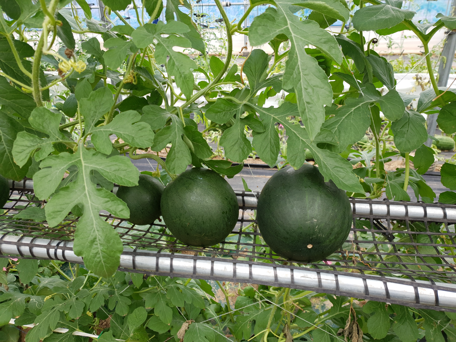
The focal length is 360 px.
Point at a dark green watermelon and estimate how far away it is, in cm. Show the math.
Position in the image: (303, 215)
Endpoints: (270, 178), (335, 250)
Span in the image = √((335 − 270)² + (250 − 178)²) = 97 px
Real span ≈ 15.0 cm
Distance = focal length × real span ÷ span in the image = 360 × 15.0 ÷ 97 = 55.7 cm
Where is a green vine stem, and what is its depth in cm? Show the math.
Position in the image: (37, 71)
Endpoints: (37, 106), (43, 31)
Span in the image = √((43 − 37)² + (106 − 31)²) = 75 px
Real span ≈ 11.0 cm
Distance = focal length × real span ÷ span in the image = 360 × 11.0 ÷ 75 = 52.8 cm
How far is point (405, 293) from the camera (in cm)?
48.6
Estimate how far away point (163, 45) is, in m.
0.46
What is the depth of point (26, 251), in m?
0.57
